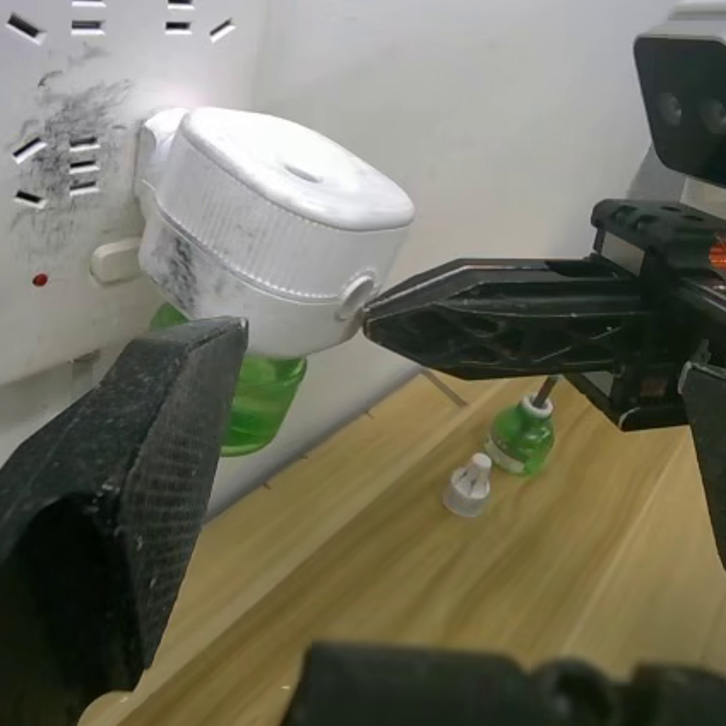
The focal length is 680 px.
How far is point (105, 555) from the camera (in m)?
0.062
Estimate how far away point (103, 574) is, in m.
0.063
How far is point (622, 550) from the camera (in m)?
0.411
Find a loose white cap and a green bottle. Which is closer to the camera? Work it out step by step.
Loose white cap: at (468, 487), depth: about 41.5 cm
Green bottle: at (254, 403), depth: about 17.8 cm
Depths: 17.8 < 41.5
Answer: green bottle
